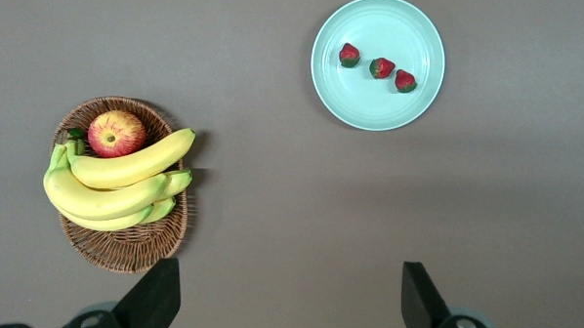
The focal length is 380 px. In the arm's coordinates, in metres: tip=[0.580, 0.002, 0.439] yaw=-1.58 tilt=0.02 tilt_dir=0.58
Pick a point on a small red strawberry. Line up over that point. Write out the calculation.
Small red strawberry: at (381, 67)
Spot straight below the gripper: (313, 160)
Gap right in the picture ~ 0.104 m
Gap up in the picture ~ 0.139 m
Picture right, in the arm's axes = (cos(yaw), sin(yaw)) = (cos(-1.58), sin(-1.58)) = (-0.009, -1.000)
Picture up, in the arm's axes = (-sin(yaw), cos(yaw)) = (1.000, -0.009)
Move = gap right * picture right + gap up * picture up = 0.104 * (-0.009, -1.000) + 0.139 * (1.000, -0.009) = (0.138, -0.105) m
Target = tip + move = (0.580, 0.002) + (0.138, -0.105) = (0.718, -0.103) m
Length of the move = sqrt(0.138**2 + (-0.105)**2) = 0.173 m
Lined up before moving (within 0.02 m)? 0.173 >= 0.02, so no
